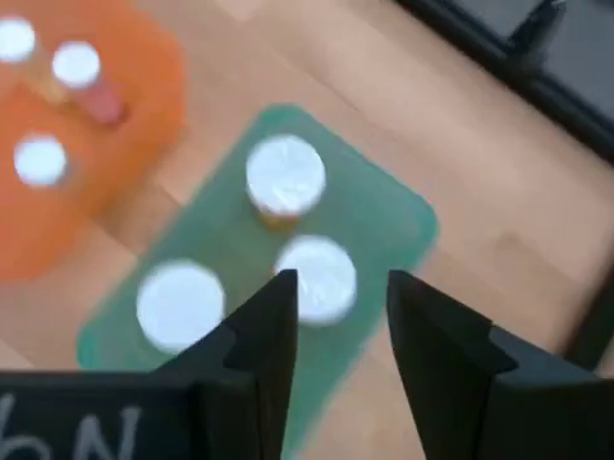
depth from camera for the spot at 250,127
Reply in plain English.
The estimated depth of the spot at 250,127 from the camera is 12.5 in.
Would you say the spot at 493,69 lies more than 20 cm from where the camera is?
yep
